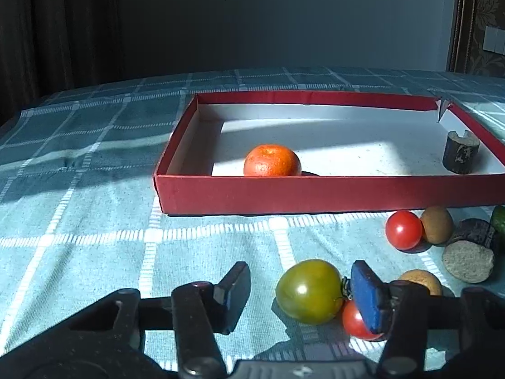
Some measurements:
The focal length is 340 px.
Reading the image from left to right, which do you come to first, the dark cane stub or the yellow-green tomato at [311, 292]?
the yellow-green tomato
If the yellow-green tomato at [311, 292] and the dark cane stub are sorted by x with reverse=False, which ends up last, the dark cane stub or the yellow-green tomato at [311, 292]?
the dark cane stub
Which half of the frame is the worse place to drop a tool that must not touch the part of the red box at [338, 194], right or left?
right
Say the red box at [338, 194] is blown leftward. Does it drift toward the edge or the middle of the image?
the middle
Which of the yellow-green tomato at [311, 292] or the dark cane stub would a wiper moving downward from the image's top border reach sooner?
the dark cane stub
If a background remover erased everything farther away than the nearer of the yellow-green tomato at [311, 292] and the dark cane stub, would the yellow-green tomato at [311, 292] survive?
yes
